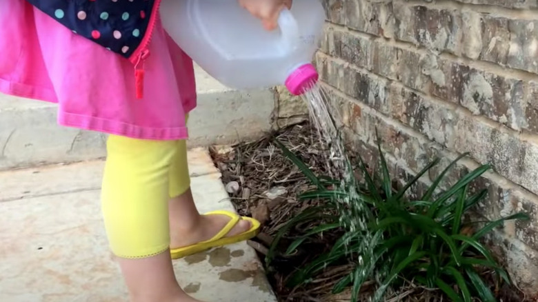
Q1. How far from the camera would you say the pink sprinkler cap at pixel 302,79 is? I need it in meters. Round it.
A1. Roughly 1.18 m from the viewpoint.

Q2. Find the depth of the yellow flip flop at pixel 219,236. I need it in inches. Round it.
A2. It's about 59 in away.

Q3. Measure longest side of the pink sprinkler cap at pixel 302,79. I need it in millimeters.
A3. Roughly 41 mm at its longest.

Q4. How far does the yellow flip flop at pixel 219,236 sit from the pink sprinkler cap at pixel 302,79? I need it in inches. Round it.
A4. That's roughly 16 in.

